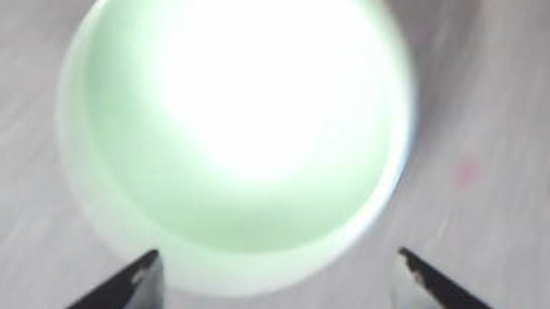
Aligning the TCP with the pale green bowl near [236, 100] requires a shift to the left.
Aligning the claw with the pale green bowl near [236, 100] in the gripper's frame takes 0.8 inches left and 1.1 inches down.
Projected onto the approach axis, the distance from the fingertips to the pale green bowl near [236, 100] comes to 7.5 inches.
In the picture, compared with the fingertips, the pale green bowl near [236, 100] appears higher.
